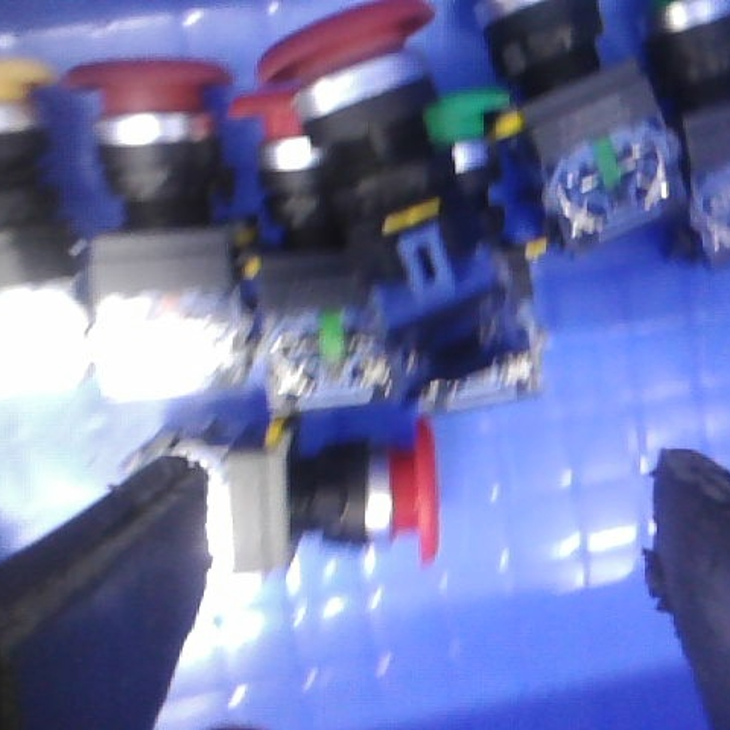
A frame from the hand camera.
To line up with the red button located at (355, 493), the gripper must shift left.
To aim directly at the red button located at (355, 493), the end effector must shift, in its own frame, down.
